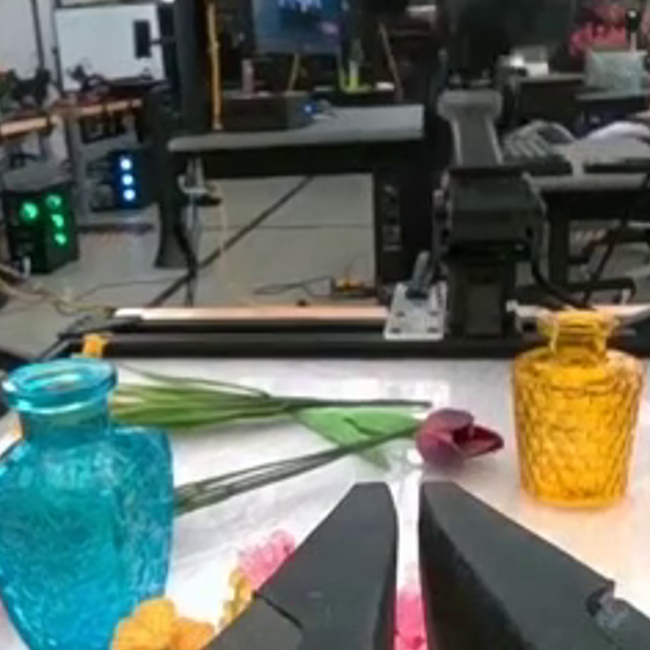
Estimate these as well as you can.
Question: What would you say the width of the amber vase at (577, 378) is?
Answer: 6.5 centimeters

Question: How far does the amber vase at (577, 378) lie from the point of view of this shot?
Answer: 48.1 centimeters

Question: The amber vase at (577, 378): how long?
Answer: 10.8 centimeters

